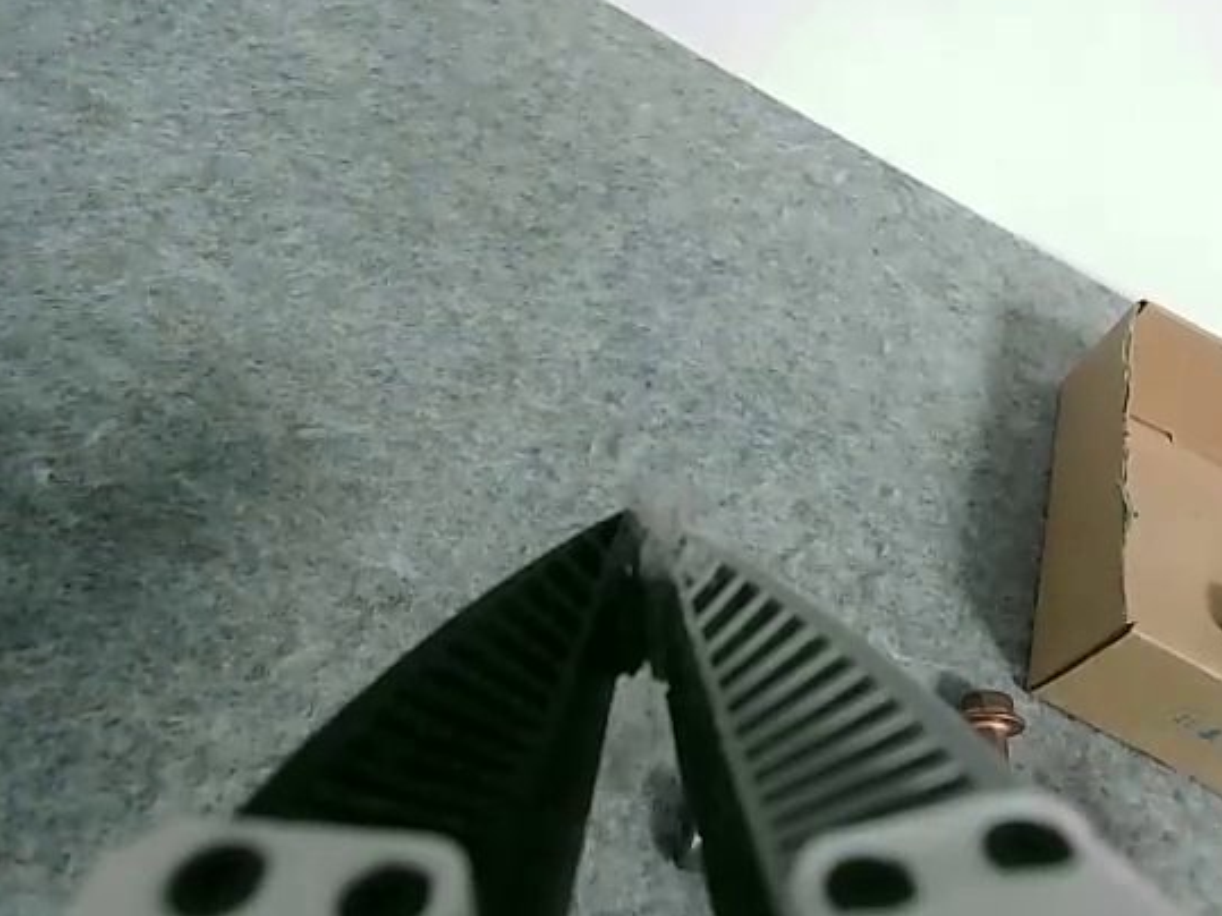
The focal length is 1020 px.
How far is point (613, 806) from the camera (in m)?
0.25
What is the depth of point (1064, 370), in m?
0.42
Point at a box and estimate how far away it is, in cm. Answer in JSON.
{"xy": [1216, 488], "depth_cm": 40.6}
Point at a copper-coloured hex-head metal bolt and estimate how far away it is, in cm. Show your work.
Location: (989, 710)
Opposite edges: (972, 693), (1016, 736)
Span in pixels = √((1016 − 972)² + (736 − 693)²) = 62 px
True span ≈ 1.7 cm
Distance = focal length × true span ÷ span in pixels = 1020 × 1.7 ÷ 62 = 28.0 cm
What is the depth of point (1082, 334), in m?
0.44
